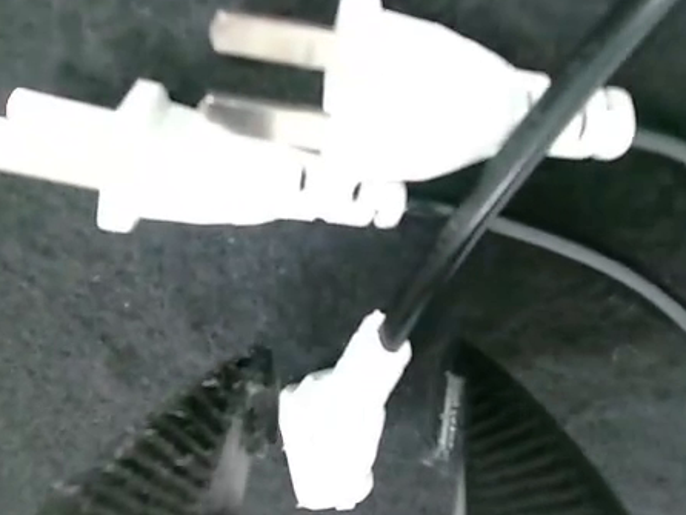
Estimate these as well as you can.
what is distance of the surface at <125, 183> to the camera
0.086 metres.

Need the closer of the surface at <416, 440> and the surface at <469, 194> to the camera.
The surface at <469, 194>.

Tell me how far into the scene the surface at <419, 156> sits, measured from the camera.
0.089 metres.

